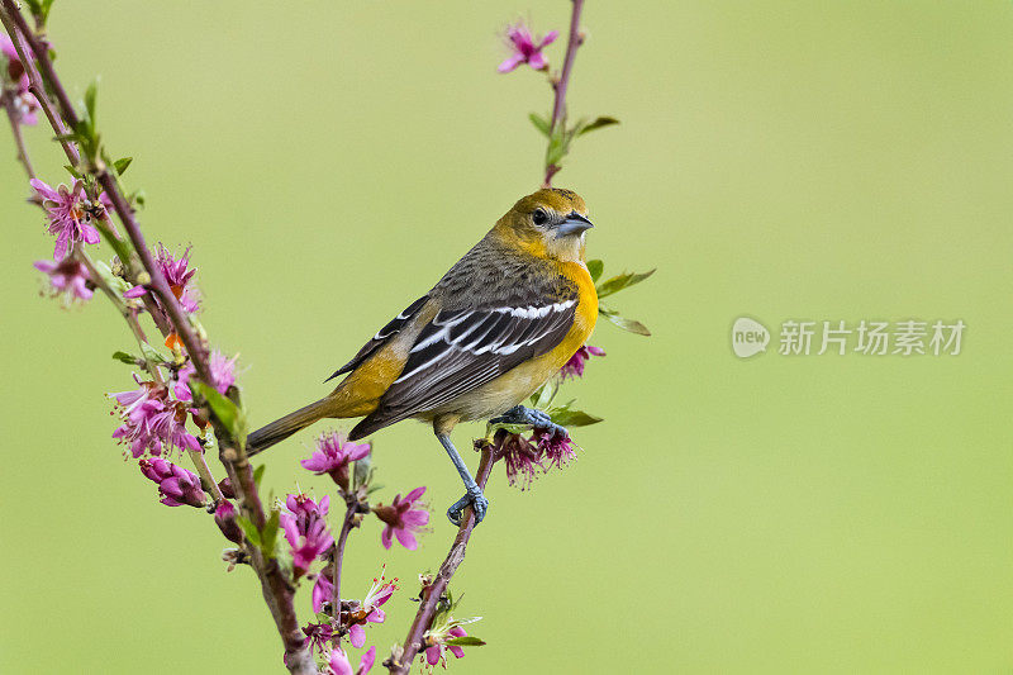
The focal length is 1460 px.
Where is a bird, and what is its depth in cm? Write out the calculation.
Pixel: (472, 337)
Edges: (250, 454), (591, 226)
Size in pixels = √((591 - 250)² + (454 - 226)²) = 410 px
Physical size ≈ 17.5 cm
Depth = focal length × physical size / size in pixels = 1460 × 17.5 / 410 = 62.3 cm
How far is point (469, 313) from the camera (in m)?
0.626
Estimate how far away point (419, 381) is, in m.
0.582
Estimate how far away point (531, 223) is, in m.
0.672
